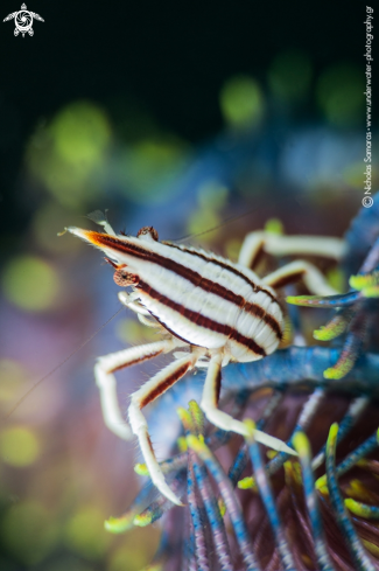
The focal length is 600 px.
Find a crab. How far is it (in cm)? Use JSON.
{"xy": [197, 319], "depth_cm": 3.1}
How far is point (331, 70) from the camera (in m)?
0.035
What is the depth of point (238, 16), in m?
0.035
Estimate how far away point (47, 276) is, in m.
0.036
